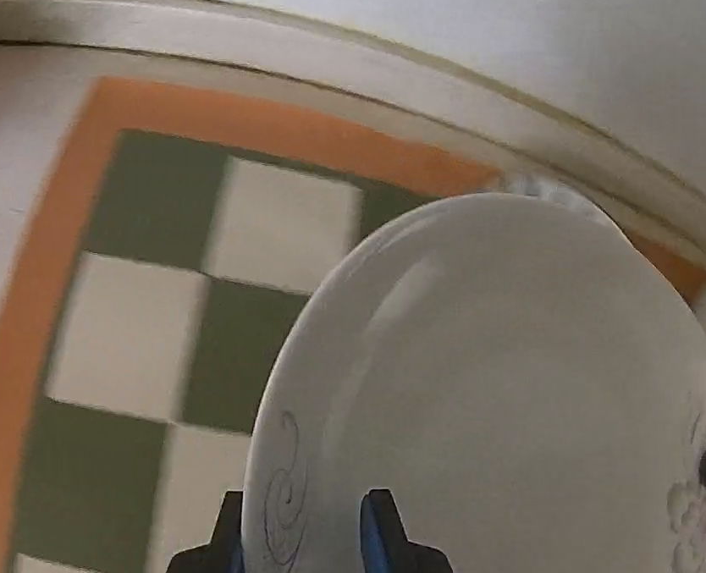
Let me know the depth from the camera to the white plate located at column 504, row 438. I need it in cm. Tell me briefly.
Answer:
Roughly 15.0 centimeters.
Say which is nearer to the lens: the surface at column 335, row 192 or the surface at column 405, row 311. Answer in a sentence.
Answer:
I'd say the surface at column 405, row 311.
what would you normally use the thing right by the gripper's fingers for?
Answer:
serving or eating food
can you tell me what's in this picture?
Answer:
a big white plate with a thin swirly design is by the gripper's dark fingers, over a green and white checkered pattern with an orange border, with a bit of something pale and ridged peeking out behind it.
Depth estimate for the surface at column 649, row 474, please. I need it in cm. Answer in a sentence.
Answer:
That's 16.0 centimeters.
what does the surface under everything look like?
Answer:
it's a green and white checkered pattern with an orange border, on a pale surface.
